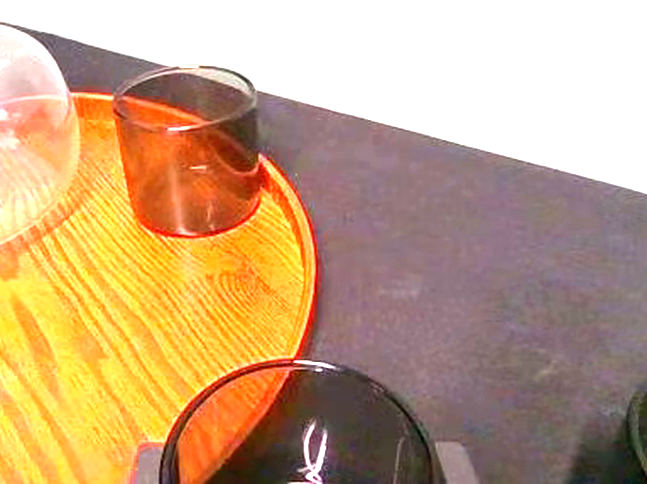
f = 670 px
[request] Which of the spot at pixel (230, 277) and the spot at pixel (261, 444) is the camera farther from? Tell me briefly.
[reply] Probably the spot at pixel (230, 277).
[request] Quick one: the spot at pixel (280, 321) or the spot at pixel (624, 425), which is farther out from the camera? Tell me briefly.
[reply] The spot at pixel (280, 321) is the more distant one.
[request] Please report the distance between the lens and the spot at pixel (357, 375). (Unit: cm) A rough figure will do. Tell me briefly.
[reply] 18 centimetres from the camera.
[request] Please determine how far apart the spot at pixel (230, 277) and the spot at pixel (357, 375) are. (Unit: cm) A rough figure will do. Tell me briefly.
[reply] approx 12 centimetres
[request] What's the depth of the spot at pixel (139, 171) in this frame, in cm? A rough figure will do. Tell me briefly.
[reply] I'd say 30 centimetres.
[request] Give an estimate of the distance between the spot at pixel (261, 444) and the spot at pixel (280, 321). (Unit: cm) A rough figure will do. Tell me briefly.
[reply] roughly 8 centimetres
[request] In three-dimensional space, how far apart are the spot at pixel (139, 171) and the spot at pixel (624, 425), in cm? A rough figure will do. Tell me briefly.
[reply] The distance is about 22 centimetres.
